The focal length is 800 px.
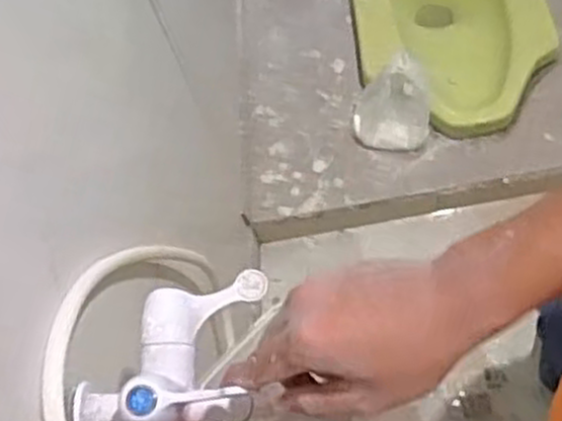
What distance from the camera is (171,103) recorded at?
144.3cm

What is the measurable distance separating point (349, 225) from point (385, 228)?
2.63 inches

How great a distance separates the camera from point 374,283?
0.42 meters

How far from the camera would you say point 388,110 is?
4.680 ft

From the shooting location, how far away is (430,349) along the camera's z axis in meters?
0.41

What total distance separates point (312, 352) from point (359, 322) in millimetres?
30

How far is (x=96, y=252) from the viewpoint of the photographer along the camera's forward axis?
1418 millimetres

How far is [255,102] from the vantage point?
1.47 m

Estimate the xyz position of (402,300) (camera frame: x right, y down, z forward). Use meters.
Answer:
(0.064, 0.047, 0.412)

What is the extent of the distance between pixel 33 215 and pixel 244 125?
391mm

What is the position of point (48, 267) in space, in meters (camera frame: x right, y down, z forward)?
(-0.392, 0.101, 1.405)

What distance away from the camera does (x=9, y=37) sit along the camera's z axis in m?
1.35

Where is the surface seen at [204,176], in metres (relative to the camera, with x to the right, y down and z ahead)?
(-0.131, -0.056, 1.437)

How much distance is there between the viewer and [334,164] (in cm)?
143.5

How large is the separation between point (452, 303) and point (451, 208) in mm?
1050

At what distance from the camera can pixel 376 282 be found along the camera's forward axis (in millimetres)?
419
